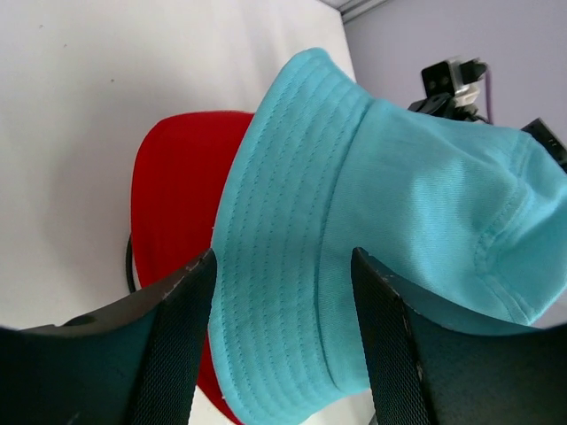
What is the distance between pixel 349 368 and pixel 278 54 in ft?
1.48

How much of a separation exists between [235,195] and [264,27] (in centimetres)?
40.2

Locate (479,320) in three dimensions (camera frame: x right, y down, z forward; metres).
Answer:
(0.042, 0.023, 0.075)

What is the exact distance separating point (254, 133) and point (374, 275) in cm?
8.5

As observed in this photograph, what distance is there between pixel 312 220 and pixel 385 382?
0.07 meters

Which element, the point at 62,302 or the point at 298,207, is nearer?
the point at 298,207

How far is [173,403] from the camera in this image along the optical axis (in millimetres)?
94

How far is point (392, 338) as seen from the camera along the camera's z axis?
94 mm

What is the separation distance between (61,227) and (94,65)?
13.3 cm

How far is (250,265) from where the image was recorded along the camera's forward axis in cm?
15.9

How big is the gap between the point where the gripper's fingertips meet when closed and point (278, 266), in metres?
0.01

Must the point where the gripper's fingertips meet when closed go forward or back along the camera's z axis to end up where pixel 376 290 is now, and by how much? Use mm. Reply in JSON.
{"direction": "back", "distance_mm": 39}

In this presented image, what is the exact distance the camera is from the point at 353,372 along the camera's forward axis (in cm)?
16.0

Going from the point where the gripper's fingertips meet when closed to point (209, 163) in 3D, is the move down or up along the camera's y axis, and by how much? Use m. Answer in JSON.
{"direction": "up", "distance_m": 0.045}

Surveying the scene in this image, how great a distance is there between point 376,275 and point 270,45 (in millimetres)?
450

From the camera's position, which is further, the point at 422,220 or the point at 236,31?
the point at 236,31

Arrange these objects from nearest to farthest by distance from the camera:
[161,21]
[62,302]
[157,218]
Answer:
[157,218]
[62,302]
[161,21]

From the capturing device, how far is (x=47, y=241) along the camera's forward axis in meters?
0.23

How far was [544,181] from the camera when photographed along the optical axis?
0.16m

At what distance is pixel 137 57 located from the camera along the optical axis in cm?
30.8

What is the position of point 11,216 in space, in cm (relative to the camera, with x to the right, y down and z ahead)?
(-17.6, 0.1, 22.0)

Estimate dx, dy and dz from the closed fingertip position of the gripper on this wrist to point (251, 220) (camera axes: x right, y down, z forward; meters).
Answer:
(-0.014, -0.015, 0.008)

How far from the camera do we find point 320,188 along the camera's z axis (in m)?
0.16

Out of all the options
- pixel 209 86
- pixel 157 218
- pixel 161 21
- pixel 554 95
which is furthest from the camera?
pixel 554 95

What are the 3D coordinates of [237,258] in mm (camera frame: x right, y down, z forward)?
(-22, 20, 159)

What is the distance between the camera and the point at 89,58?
27.3 cm

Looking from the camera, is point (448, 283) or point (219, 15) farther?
point (219, 15)
